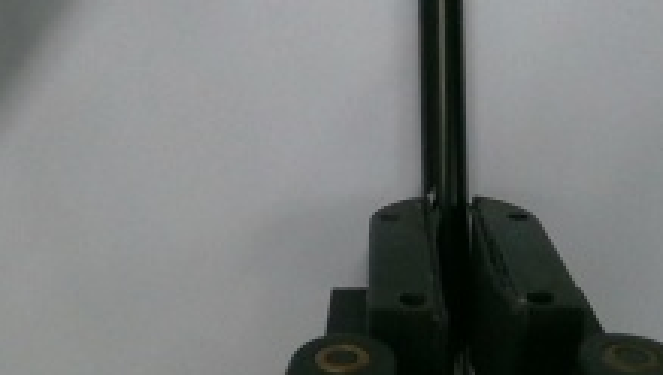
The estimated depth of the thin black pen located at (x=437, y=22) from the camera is 11 cm.
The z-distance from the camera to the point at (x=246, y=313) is 11 cm.
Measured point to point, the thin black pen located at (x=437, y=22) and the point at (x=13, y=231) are 8 cm apart.
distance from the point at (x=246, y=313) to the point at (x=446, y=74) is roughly 5 cm
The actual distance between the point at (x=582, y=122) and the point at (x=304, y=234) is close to 5 cm.
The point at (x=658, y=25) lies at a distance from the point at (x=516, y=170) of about 3 cm.
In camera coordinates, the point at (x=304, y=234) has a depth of 11 cm.
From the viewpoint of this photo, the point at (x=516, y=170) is 11 cm away.
